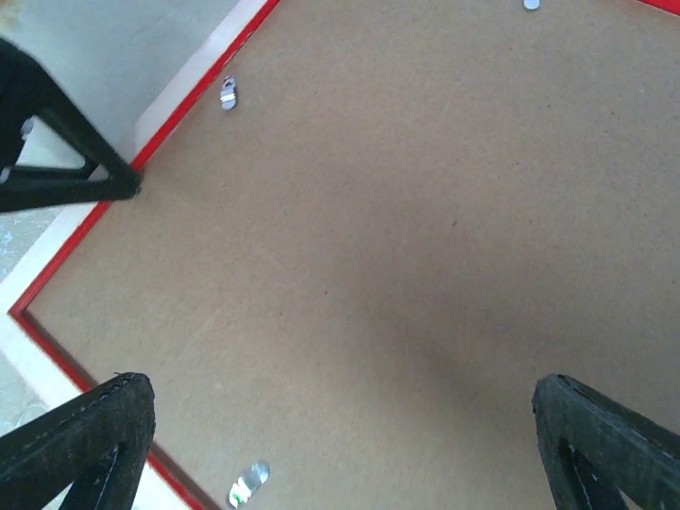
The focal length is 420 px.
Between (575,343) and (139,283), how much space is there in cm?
20.6

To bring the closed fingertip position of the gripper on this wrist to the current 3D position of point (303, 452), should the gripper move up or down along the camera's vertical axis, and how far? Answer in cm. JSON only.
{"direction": "down", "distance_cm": 5.3}

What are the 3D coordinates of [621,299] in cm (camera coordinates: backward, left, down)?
(-17.2, -11.8, 1.9)

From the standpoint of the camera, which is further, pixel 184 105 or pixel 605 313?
pixel 184 105

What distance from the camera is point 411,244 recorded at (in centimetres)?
19.3

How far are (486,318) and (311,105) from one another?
13.7 cm

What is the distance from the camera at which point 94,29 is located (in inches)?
10.75

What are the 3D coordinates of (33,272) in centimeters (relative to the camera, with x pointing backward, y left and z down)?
(-22.9, 17.0, 1.1)

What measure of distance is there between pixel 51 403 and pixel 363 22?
254 mm

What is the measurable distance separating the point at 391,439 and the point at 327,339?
0.050 metres

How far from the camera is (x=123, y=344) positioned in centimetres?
20.6

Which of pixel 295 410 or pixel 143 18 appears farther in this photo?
pixel 143 18

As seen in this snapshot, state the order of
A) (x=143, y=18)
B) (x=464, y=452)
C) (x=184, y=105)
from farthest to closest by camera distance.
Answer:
(x=143, y=18) > (x=184, y=105) > (x=464, y=452)

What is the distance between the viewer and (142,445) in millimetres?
91

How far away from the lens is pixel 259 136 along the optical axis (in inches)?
8.63

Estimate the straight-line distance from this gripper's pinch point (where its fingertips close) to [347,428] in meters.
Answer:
0.092

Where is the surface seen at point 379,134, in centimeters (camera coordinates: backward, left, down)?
(-20.8, -2.0, -5.9)

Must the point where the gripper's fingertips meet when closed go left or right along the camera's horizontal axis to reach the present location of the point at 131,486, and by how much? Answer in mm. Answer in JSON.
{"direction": "left", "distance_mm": 44}

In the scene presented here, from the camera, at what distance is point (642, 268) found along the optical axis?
174 mm

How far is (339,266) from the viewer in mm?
196

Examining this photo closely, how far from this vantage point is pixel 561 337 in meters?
0.173

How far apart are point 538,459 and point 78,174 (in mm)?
252

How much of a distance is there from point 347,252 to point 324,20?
0.133 m

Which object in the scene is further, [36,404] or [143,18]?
[143,18]

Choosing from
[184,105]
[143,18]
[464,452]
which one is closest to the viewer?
[464,452]

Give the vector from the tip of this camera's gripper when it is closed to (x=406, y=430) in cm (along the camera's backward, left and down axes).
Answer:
(-7.8, -2.7, 4.1)

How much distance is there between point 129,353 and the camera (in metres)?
0.204
